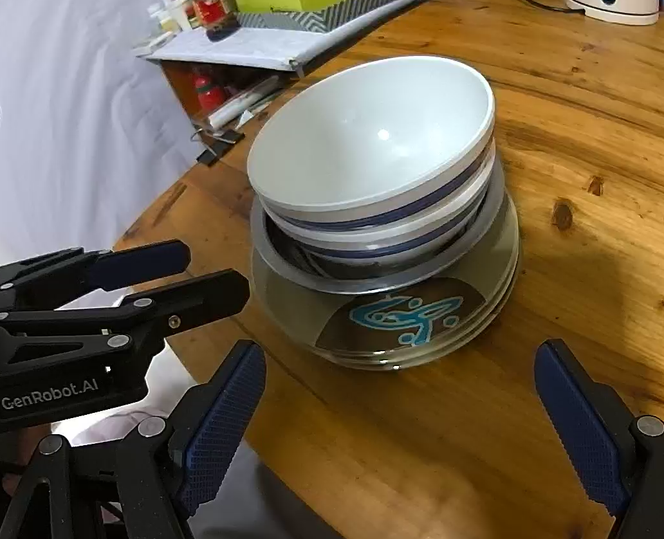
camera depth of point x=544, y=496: 14 centimeters
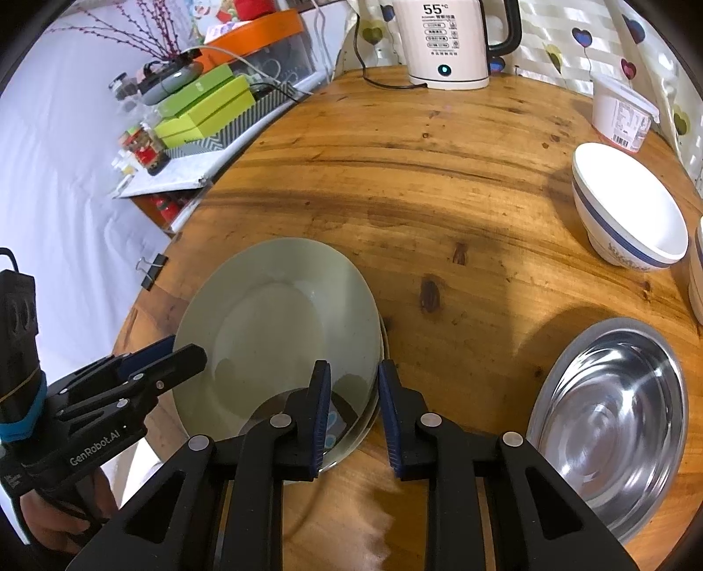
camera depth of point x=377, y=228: 21 centimeters
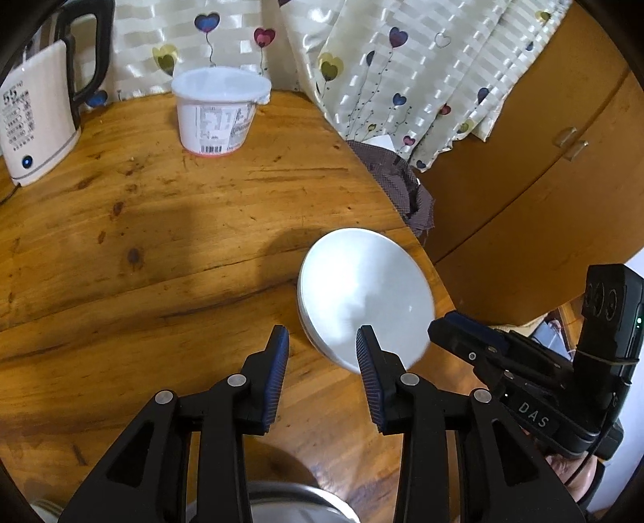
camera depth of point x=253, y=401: 7 centimeters
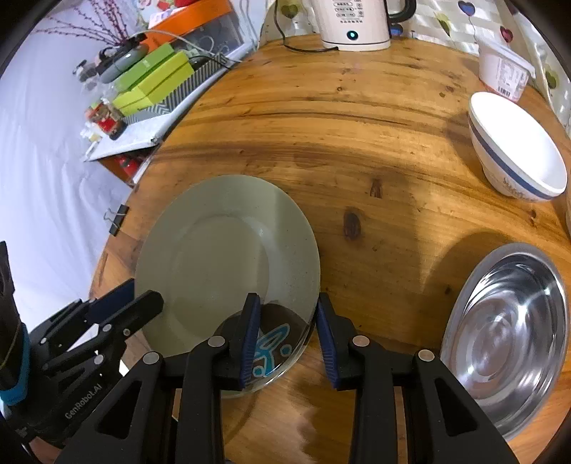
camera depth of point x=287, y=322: 12 centimeters
